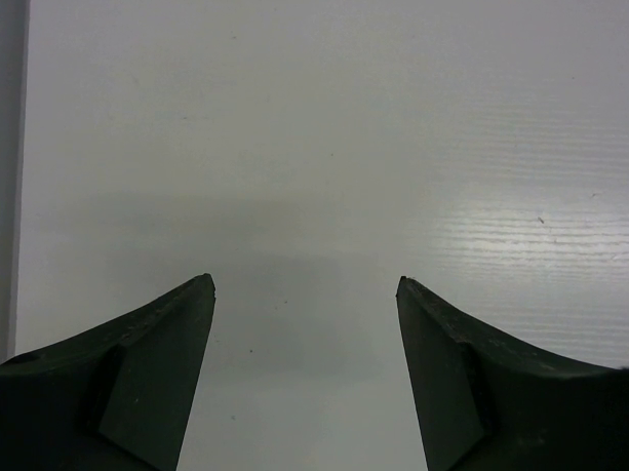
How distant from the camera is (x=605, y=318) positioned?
0.234 m

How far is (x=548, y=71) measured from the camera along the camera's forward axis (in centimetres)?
23.9

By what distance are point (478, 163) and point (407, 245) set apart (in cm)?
6.7

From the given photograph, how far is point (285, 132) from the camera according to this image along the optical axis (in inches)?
10.48

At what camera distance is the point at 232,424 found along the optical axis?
272 mm

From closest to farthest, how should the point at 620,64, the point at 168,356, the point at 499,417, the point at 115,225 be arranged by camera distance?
1. the point at 499,417
2. the point at 168,356
3. the point at 620,64
4. the point at 115,225

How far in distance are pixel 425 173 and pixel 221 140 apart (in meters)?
0.137

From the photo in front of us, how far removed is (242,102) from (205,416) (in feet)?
0.705

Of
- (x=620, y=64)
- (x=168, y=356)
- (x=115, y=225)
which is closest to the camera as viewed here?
(x=168, y=356)

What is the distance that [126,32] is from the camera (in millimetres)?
286

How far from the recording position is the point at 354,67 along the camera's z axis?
259 mm

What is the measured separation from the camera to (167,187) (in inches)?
11.01

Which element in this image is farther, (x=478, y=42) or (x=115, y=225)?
(x=115, y=225)

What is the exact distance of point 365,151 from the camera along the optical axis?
25.8cm

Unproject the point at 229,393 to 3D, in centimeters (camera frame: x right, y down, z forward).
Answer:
(-5.7, 10.7, 27.2)

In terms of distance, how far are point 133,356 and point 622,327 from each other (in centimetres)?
26.6

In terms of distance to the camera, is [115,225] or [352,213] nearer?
[352,213]

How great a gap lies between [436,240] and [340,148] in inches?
3.35

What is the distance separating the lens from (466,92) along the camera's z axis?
0.247 m

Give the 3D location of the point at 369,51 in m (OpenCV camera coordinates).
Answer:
(0.036, -0.119, 0.257)

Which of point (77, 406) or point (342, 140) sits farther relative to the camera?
point (342, 140)

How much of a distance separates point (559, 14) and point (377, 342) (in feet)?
0.756

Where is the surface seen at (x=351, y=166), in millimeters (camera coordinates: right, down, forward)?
(24, -44, 259)
